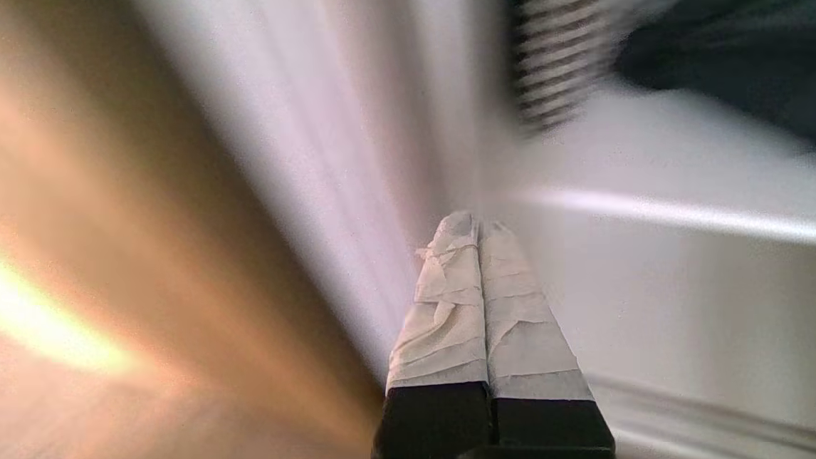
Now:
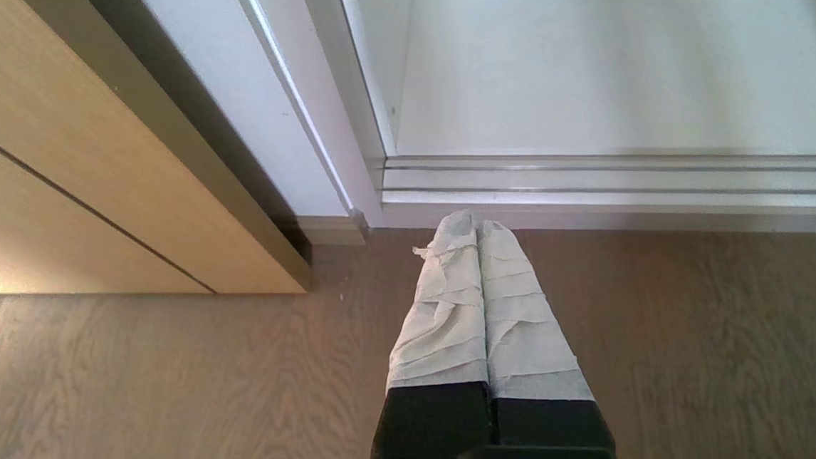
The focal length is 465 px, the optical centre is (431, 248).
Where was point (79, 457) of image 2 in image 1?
out of view
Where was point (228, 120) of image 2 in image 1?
[369, 335]
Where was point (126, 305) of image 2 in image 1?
[247, 421]
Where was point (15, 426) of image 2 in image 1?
out of view
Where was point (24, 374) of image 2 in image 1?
[160, 458]
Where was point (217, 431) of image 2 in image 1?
out of view
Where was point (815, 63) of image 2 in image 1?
out of view
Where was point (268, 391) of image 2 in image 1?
out of view
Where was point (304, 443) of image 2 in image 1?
out of view
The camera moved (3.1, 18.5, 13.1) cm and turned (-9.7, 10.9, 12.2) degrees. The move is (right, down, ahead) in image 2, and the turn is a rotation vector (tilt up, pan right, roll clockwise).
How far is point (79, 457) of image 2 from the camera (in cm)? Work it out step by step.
Same point in image 1: out of view, so can't triangulate
Estimated depth: about 66.2 cm
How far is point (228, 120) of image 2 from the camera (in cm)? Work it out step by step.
Same point in image 1: (369, 335)
Lens distortion: small
Corrected for the turn = (369, 335) rotated by (9.7, -10.9, -12.2) degrees = (290, 278)
Shift in y = 278 - 120 = 158 px
Pixels from centre = 278 - 248 = 30 px
Depth = (focal length * move down - pixels from centre * move ahead) / shift = (465 * 18.5 - 30 * 13.1) / 158 = (8602.5 - 393) / 158 = 8209.5 / 158 = 52.0 cm
